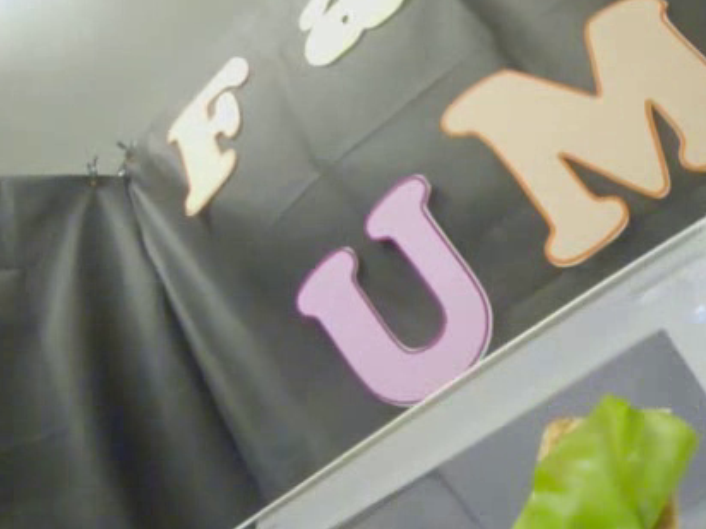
(1) what is distance of point [247, 324] to the camera
Tell me briefly.
Solution: 99.4 cm, roughly.
(2) what is distance of point [292, 442] to the camera
Tell me briefly.
Solution: 92.4 cm, roughly.
(3) what is distance of point [605, 84] to the camera
Tell me briefly.
Solution: 63.7 cm, roughly.
(4) what is distance of point [530, 320] to the camera
Tell me briefly.
Solution: 66.8 cm, roughly.
(5) what is distance of point [580, 372] to the camera
Tell me briefly.
Solution: 21.2 cm, roughly.
(6) what is distance of point [556, 387] to the camera
Tell me briefly.
Solution: 21.7 cm, roughly.
(7) Find the real distance, not the image one, between point [605, 84] and point [206, 278]. Tell me briefly.
Solution: I'd say 79.7 cm.
